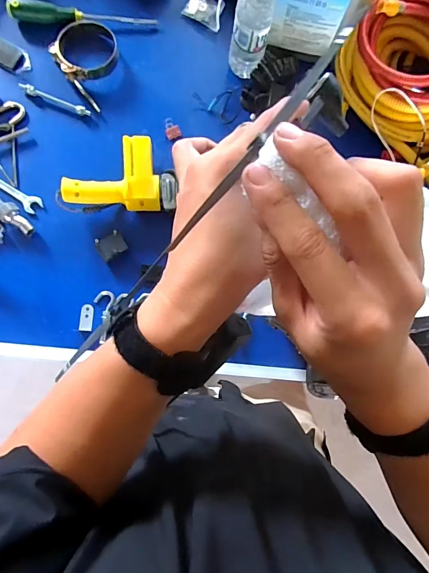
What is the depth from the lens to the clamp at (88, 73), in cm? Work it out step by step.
Edge pixels: (49, 51), (100, 111)
Actual size across the line of sight ≈ 14.0 cm
Size in pixels = √((100 - 49)² + (111 - 51)²) = 79 px
Focal length ≈ 370 px
Distance from the camera = focal length · actual size / size in pixels = 370 · 14.0 / 79 = 65.6 cm
